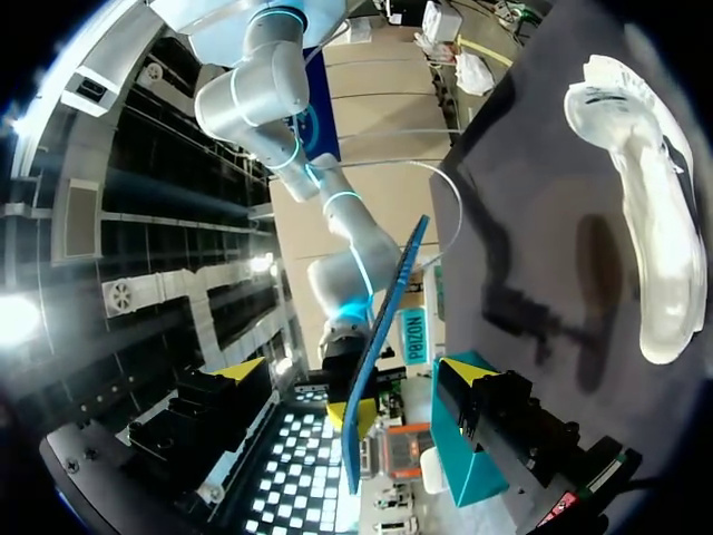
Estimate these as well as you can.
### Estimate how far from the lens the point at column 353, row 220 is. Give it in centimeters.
~48.4 cm

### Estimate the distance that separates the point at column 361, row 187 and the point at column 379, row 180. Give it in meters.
~0.180 m

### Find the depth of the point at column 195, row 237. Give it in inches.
~180.1 in

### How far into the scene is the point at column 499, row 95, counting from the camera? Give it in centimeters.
~30.2 cm

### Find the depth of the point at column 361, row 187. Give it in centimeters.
~205.6 cm

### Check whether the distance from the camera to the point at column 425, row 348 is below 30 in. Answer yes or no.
no

